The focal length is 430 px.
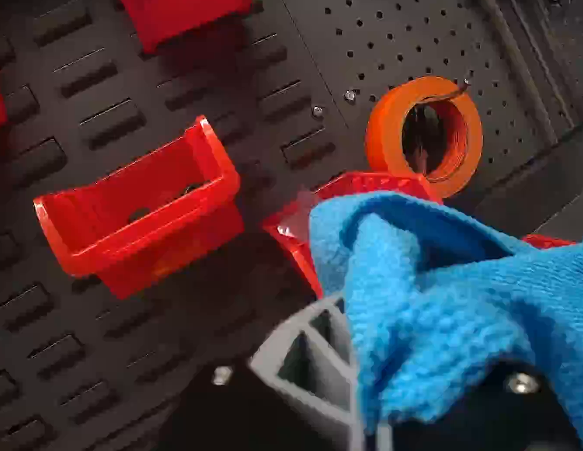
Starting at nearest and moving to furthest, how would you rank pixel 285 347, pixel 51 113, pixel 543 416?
pixel 543 416 → pixel 285 347 → pixel 51 113

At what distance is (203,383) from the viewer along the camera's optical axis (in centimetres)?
9.0

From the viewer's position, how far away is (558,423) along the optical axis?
0.210 feet

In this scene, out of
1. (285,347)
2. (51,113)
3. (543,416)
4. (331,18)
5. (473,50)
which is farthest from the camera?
(473,50)

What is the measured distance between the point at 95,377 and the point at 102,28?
30.9cm

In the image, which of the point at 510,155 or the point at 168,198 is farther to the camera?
the point at 510,155

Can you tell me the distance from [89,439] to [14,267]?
17.0cm

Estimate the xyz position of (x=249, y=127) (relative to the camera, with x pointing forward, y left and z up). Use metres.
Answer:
(0.400, 0.042, 0.090)

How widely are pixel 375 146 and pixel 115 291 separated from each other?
9.35 inches

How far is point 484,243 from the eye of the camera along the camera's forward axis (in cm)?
13.0

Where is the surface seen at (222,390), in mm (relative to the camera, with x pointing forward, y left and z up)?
(87, 14, -33)

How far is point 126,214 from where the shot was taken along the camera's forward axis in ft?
1.238

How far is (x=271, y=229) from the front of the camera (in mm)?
344

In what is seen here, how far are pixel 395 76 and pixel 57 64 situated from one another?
320mm

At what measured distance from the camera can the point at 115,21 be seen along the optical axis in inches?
14.42

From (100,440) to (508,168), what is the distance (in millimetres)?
510

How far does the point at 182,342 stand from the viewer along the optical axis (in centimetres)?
40.6

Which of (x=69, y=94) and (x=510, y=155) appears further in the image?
(x=510, y=155)

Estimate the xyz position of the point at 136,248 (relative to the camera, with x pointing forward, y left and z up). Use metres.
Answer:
(0.235, 0.083, -0.013)

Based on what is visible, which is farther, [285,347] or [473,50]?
[473,50]

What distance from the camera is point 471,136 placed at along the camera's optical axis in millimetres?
386

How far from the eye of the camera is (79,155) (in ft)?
1.224

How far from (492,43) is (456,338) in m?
0.474
